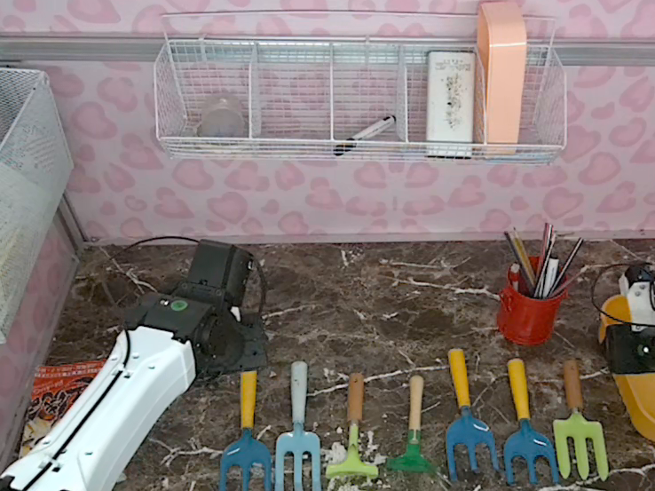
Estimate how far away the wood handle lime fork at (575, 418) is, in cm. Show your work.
Edge pixels: (565, 361), (585, 475)
Actual size ~ 17.6 cm
Size in the image = sqrt((585 - 565)**2 + (475 - 361)**2) = 116 px
Focal length ~ 660 px
Distance = focal length * actual size / size in the image = 660 * 17.6 / 116 = 100.1 cm
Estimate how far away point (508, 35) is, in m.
0.83
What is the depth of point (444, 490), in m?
0.93
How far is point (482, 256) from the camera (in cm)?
121.3
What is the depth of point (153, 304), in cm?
61.7
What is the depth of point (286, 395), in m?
1.02
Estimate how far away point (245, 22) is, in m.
0.96
